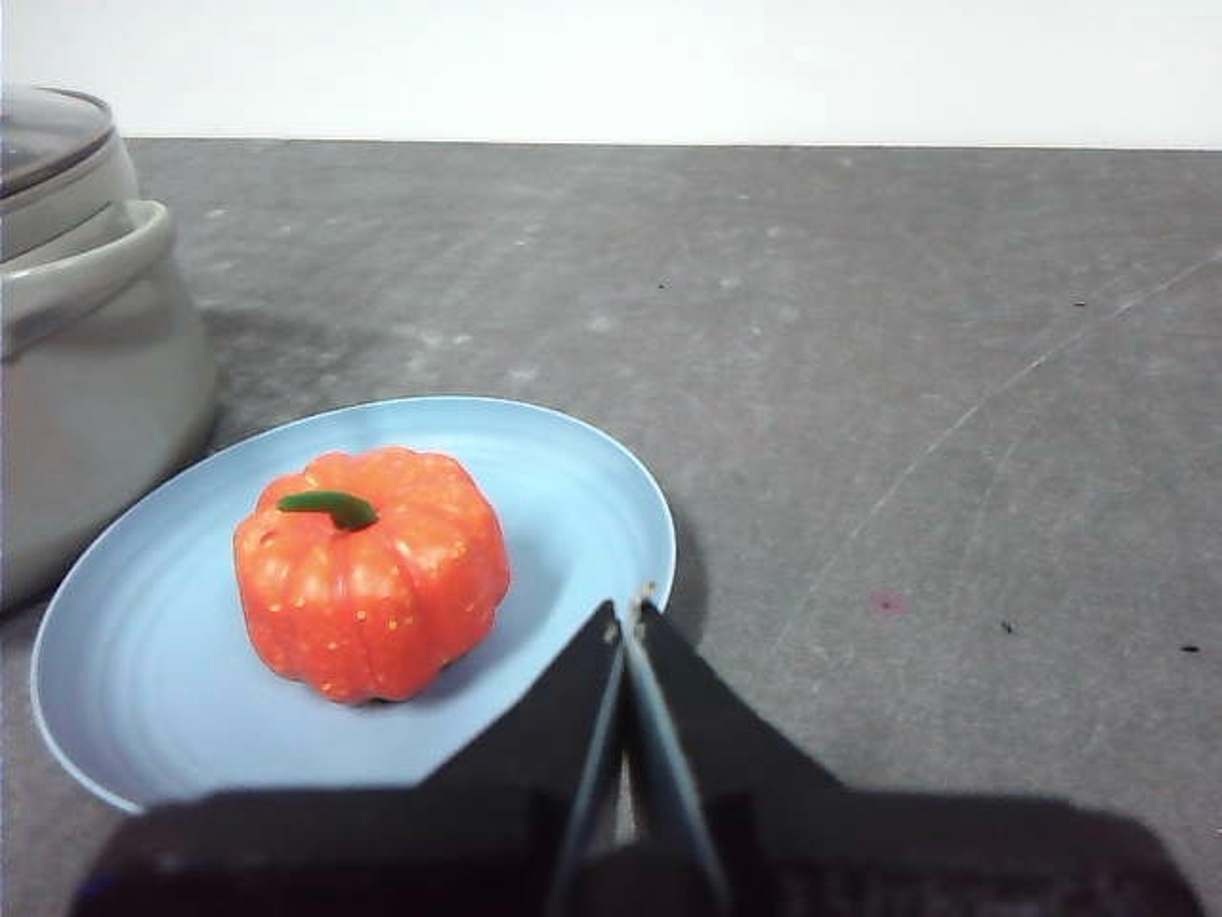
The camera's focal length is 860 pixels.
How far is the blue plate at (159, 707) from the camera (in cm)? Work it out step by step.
True span ≈ 19.5 cm
Edge pixels: (41, 628), (673, 565)
Apparent span = √((673 - 41)² + (628 - 565)²) = 635 px
Distance from the camera = focal length · true span / apparent span = 860 · 19.5 / 635 = 26.4 cm
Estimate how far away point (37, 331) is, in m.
0.258
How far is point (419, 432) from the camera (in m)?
0.363
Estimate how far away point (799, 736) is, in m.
0.247
